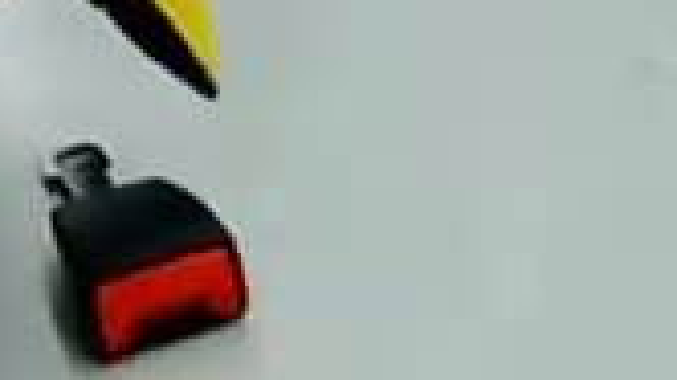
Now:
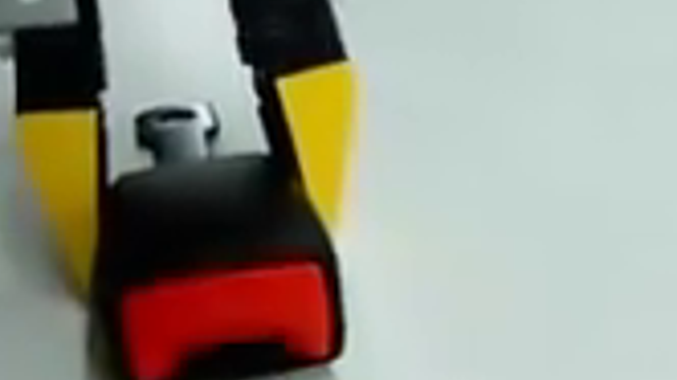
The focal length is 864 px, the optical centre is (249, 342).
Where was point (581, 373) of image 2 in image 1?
[423, 293]
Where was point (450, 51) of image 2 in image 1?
[281, 81]
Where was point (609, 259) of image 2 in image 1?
[432, 216]
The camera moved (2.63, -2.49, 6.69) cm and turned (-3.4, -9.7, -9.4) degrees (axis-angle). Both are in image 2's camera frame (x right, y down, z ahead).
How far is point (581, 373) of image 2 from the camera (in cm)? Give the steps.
Same point in image 1: (423, 293)
Lens distortion: too large to triangulate
Depth ~ 18.6 cm
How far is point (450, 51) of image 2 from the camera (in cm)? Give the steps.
Same point in image 1: (281, 81)
Lens distortion: too large to triangulate
Depth ~ 34.2 cm
